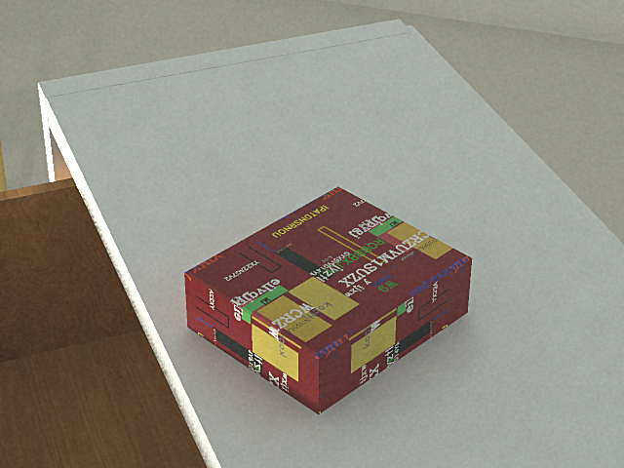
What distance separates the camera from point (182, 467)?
70.7cm

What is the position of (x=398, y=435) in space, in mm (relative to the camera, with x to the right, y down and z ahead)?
(31, 72, 518)

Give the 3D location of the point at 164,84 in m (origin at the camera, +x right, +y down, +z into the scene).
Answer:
(-0.074, -0.075, 0.728)

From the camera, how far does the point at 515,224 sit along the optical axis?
2.056 ft

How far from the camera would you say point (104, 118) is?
0.700 meters

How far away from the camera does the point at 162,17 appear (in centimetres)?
418.2

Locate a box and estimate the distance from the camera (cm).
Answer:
[328, 296], 53.8 cm

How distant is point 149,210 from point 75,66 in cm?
337.8

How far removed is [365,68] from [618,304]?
0.717ft

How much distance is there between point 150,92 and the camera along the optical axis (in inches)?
28.39

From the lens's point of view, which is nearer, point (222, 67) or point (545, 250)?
point (545, 250)

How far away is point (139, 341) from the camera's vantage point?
0.786 meters

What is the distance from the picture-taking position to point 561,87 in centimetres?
385.0

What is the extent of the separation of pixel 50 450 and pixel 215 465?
22.6 cm

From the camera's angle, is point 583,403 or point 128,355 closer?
point 583,403

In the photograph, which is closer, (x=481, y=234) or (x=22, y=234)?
(x=481, y=234)

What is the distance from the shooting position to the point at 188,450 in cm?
71.6

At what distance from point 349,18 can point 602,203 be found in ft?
3.661
